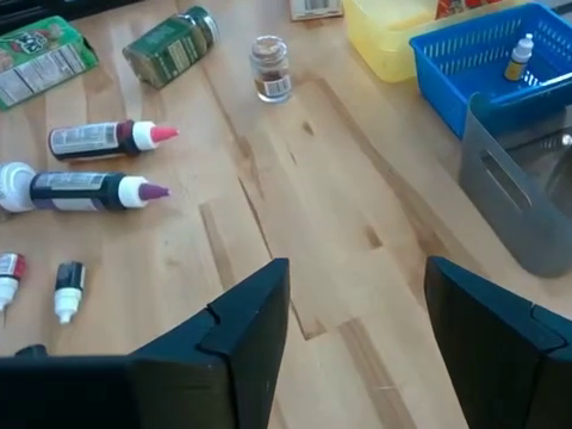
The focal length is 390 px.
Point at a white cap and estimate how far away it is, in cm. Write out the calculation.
Position in the image: (12, 173)
Edges: (13, 162), (13, 211)
Size in pixels = 211 - 162 = 49 px
True size ≈ 4.3 cm
Depth = focal length × true size / size in pixels = 390 × 4.3 / 49 = 34.2 cm
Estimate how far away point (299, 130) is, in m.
0.398
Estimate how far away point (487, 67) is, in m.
0.423
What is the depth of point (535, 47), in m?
0.405
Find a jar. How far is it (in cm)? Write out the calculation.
Position in the image: (268, 57)
Edges: (266, 36), (274, 101)
Size in pixels = √((274 - 266)² + (101 - 36)²) = 65 px
True size ≈ 6.5 cm
Depth = focal length × true size / size in pixels = 390 × 6.5 / 65 = 39.0 cm
